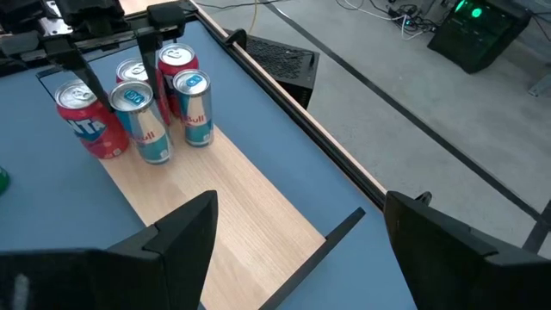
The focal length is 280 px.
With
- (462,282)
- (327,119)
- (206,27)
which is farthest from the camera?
(327,119)

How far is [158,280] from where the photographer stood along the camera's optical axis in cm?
6.4

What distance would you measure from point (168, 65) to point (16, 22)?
0.391 meters

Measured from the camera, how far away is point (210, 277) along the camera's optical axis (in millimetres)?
387

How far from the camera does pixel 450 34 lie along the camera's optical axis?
91.88 inches

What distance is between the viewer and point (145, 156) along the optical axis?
422 mm

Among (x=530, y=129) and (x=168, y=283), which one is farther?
(x=530, y=129)

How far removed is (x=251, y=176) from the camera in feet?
1.586

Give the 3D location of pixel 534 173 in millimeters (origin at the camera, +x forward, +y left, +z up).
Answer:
(1848, -1714, -115)

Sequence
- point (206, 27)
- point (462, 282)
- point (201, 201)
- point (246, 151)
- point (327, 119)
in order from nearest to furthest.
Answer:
point (462, 282) < point (201, 201) < point (246, 151) < point (206, 27) < point (327, 119)

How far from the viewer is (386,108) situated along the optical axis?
1966 millimetres

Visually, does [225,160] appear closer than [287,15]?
Yes

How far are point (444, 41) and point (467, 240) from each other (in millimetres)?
2900

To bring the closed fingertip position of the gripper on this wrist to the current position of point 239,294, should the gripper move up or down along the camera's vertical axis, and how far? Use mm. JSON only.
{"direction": "down", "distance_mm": 171}

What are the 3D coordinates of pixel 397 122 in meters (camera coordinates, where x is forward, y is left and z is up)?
(1.907, -0.811, 0.232)

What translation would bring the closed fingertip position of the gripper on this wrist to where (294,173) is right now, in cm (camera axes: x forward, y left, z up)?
(43.9, -1.8, -1.5)

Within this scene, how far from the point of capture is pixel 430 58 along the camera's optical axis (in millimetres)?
2407

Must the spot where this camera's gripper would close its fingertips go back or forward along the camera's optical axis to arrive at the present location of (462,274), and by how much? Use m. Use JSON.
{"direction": "back", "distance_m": 0.045}

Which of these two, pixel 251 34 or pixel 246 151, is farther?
pixel 251 34

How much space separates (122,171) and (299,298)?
348 millimetres

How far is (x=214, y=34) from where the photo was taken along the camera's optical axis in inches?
29.23

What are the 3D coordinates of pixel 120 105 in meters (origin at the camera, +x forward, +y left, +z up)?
(0.335, 0.192, 0.062)

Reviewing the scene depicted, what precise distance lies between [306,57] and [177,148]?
2.854ft

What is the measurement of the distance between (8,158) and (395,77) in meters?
2.284

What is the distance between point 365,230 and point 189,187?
320 millimetres

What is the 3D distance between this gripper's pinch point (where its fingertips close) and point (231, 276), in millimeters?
330

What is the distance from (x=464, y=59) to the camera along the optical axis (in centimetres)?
234.2
